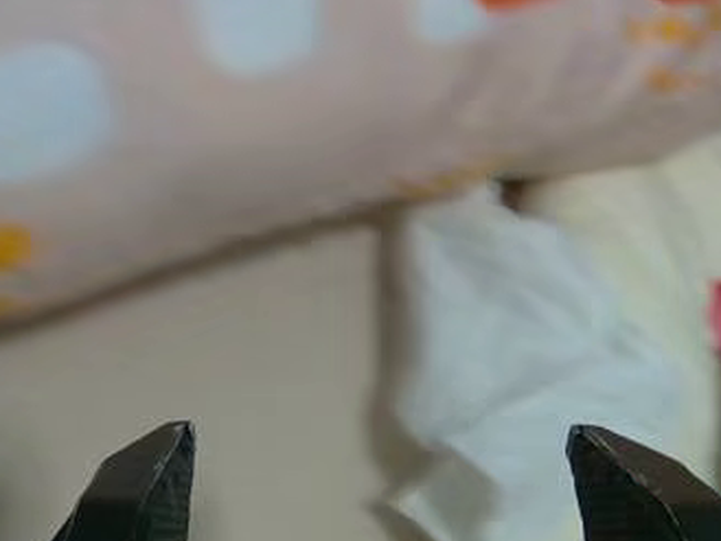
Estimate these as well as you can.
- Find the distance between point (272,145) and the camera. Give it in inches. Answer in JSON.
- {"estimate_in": 10.0}
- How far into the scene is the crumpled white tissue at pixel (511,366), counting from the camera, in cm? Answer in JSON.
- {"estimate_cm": 30.5}
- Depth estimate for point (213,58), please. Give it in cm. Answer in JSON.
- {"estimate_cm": 23.9}
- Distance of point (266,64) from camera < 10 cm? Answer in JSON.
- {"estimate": false}
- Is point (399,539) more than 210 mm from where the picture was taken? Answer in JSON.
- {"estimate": true}
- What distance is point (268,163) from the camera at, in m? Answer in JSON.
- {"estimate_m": 0.257}
